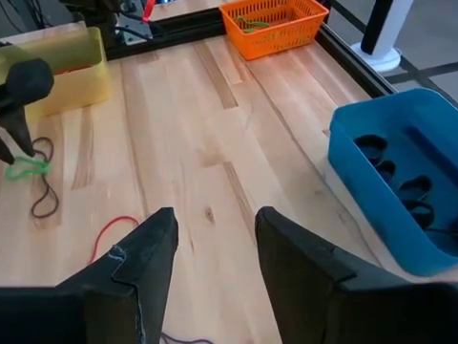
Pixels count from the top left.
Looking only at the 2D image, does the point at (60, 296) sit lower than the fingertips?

yes

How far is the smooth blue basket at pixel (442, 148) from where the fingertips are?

0.370 metres

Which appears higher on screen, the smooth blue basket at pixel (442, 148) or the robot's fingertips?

the smooth blue basket at pixel (442, 148)

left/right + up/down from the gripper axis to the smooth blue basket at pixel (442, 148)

right: 0.276 metres, down: 0.046 metres

